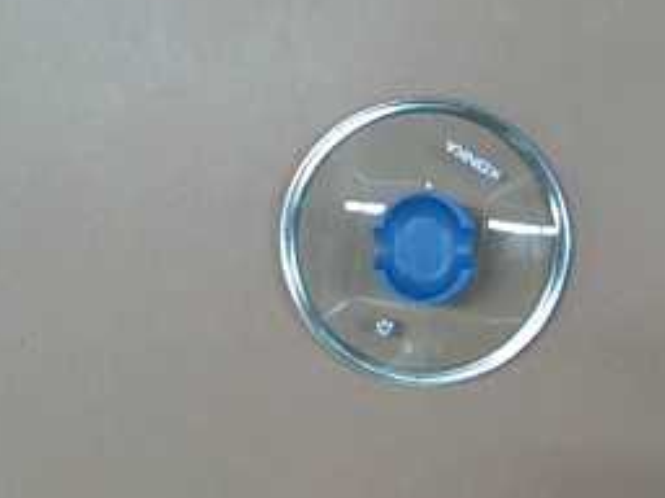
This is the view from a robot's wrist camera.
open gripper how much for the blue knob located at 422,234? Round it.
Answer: Around 5 cm.
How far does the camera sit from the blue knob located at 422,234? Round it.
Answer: Around 55 cm.
